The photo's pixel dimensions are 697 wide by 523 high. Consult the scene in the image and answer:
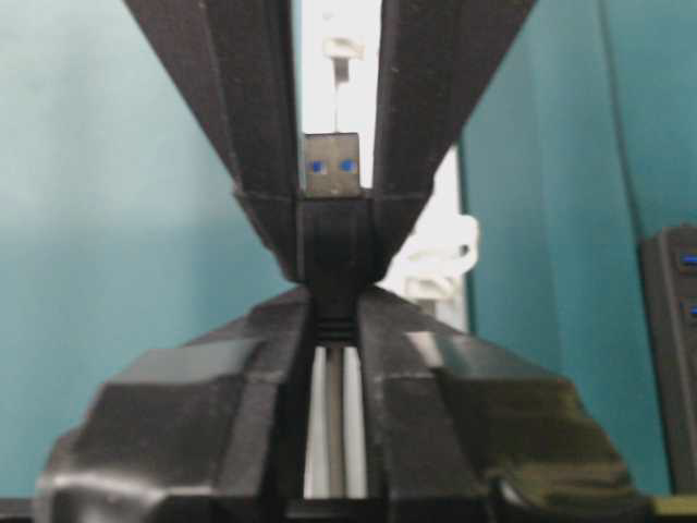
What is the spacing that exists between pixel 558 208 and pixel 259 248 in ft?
0.423

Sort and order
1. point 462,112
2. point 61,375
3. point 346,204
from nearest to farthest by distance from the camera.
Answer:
point 462,112 → point 346,204 → point 61,375

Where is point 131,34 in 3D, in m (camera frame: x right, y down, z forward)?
(-0.095, -0.106, 0.316)

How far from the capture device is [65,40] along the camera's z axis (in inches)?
12.34

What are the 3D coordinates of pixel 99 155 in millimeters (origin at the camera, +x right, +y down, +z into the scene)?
(-103, -49, 299)

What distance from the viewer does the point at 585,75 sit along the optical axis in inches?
12.82

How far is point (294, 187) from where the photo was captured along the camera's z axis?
0.491ft

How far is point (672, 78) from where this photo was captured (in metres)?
0.330

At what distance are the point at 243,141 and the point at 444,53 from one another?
3.6 centimetres

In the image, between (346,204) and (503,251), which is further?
(503,251)

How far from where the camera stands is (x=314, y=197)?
0.150m

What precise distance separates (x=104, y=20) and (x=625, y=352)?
26.7 centimetres

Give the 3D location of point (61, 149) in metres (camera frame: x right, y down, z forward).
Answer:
(-0.119, -0.051, 0.299)

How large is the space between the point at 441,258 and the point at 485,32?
0.548 ft

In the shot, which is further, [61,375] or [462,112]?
[61,375]

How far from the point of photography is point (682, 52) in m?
0.335

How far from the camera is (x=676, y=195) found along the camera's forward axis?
0.313 meters

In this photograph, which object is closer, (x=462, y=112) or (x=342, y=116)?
(x=462, y=112)

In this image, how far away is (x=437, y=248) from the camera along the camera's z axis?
26.3cm

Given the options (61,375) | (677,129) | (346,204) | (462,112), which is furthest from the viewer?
(677,129)

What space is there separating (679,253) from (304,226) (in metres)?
0.194

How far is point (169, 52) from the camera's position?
10.4cm

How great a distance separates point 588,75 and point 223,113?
0.259 metres
